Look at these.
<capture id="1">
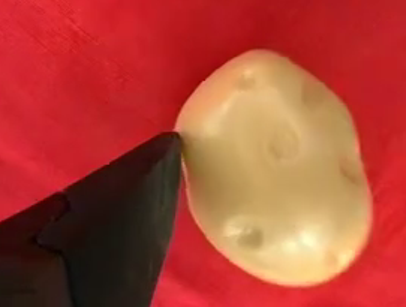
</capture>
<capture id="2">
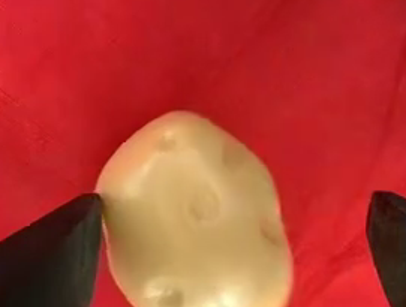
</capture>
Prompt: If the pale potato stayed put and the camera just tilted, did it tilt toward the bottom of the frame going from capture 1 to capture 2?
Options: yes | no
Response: no

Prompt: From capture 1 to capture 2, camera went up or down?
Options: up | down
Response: up

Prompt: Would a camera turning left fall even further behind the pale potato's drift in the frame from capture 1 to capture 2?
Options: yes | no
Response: no

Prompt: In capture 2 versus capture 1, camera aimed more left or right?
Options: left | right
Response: right

